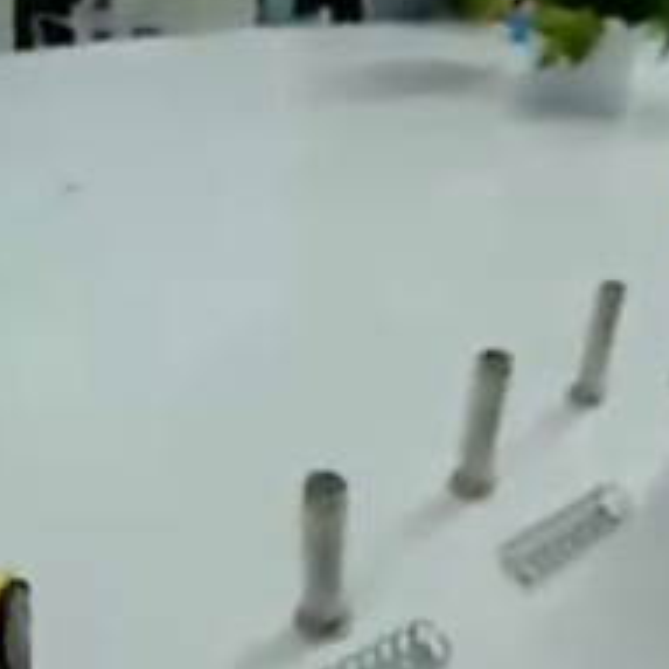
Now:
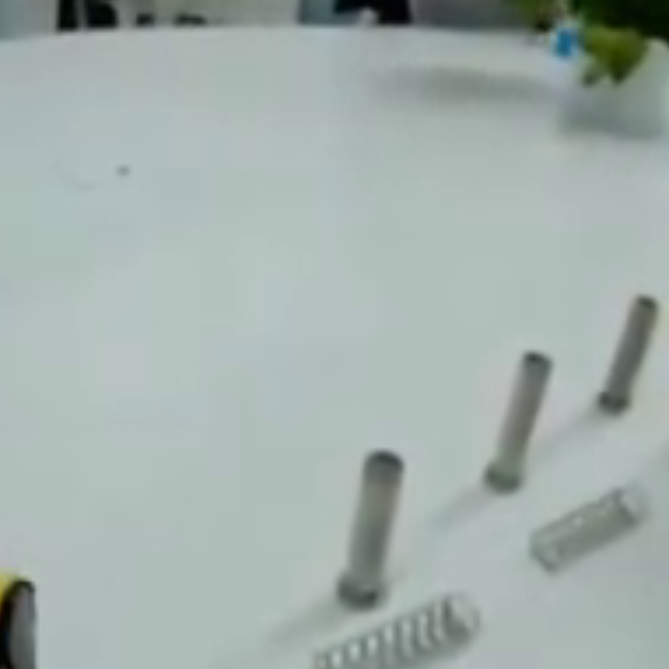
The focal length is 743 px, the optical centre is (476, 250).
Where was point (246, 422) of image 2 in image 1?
[196, 444]
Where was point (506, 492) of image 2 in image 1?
[474, 500]
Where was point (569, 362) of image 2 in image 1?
[532, 356]
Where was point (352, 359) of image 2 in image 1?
[306, 369]
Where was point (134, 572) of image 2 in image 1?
[83, 613]
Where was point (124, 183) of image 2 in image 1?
[71, 202]
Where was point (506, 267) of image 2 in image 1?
[466, 262]
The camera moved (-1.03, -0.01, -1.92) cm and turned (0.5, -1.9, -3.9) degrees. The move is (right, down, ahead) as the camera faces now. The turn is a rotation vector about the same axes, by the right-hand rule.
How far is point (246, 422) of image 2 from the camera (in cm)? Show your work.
Same point in image 1: (196, 444)
Lens distortion: too large to triangulate
Depth ~ 29.2 cm
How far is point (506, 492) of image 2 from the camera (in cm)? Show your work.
Same point in image 1: (474, 500)
Lens distortion: too large to triangulate
Depth ~ 28.4 cm
